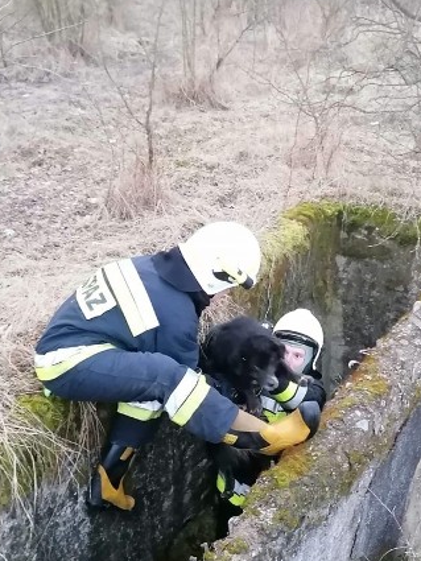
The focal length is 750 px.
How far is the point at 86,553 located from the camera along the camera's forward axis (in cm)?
355

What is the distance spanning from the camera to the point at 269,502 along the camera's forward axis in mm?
2772

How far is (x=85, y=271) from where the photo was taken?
16.1 ft

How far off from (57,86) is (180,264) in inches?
295

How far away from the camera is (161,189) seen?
6.19 meters

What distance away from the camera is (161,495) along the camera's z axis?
4.15m

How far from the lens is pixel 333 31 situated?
986cm

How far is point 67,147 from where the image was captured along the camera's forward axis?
7622 millimetres

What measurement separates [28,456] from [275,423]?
1.07 m

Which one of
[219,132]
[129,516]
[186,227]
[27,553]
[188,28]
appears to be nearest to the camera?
[27,553]

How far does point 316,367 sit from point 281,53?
7.97 m

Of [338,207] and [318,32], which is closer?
[338,207]

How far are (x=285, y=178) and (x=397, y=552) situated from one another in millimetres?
3842

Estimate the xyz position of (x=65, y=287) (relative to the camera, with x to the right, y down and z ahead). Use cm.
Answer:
(-86, 5, 454)

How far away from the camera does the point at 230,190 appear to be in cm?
668

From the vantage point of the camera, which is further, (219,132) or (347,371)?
(219,132)

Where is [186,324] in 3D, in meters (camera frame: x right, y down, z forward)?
(-0.10, 0.20, 3.35)

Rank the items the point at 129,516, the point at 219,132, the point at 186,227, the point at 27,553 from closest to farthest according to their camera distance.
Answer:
the point at 27,553 → the point at 129,516 → the point at 186,227 → the point at 219,132

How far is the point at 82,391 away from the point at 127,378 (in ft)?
0.78

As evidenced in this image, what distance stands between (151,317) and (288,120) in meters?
6.04

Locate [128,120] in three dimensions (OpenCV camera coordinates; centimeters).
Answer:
(-89, -173, 853)

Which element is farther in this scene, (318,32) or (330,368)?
(318,32)

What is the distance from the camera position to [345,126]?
28.6ft
